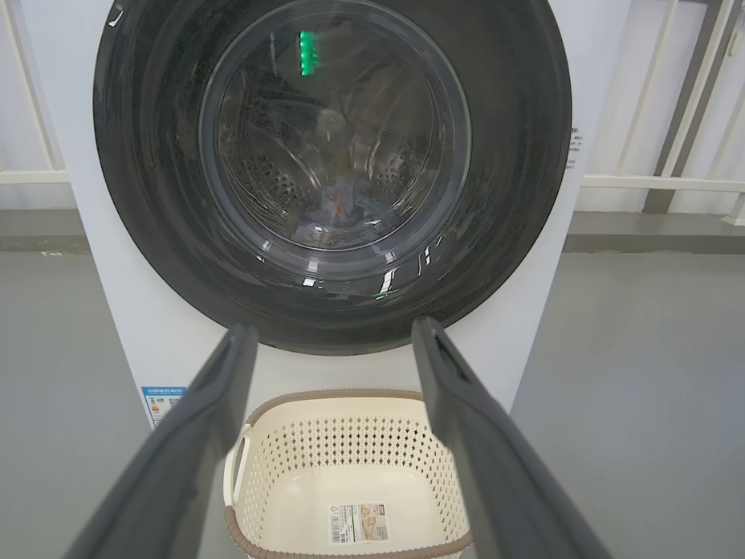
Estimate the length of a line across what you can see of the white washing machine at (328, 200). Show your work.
Real size ≈ 55.7 cm
Edge pixels: (77, 200), (574, 200)
Apparent size = 574 - 77 = 497 px
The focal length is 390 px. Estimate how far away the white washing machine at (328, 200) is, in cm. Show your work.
Distance = focal length × real size / apparent size = 390 × 55.7 / 497 = 43.7 cm
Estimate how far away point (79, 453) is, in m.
0.61
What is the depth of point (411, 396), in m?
0.55
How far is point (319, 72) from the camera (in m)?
0.40
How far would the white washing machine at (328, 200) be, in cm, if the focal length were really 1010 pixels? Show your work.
Distance = focal length × real size / apparent size = 1010 × 55.7 / 497 = 113.2 cm
